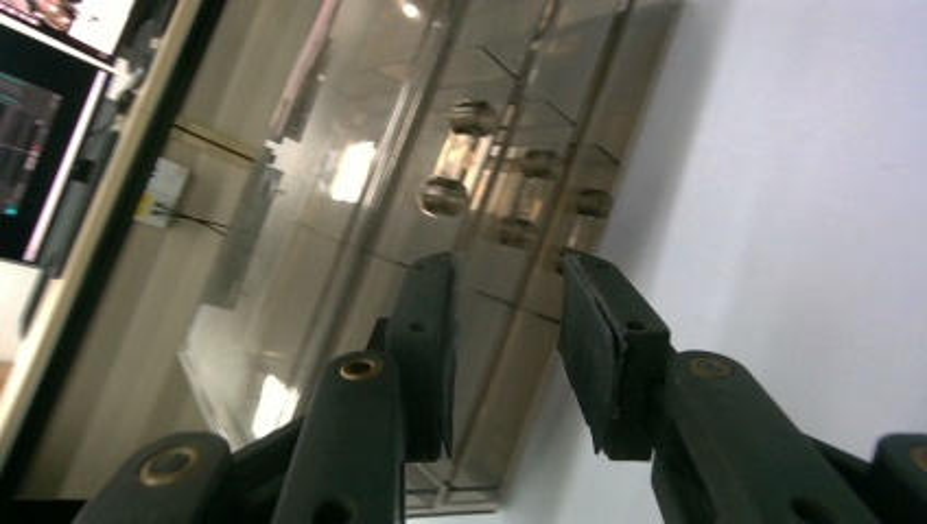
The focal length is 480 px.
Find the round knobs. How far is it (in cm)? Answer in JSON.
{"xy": [442, 197], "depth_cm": 14.4}
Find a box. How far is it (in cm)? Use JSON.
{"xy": [361, 219], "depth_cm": 13.7}
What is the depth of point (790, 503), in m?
0.047
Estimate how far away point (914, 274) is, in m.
0.127
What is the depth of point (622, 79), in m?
0.186
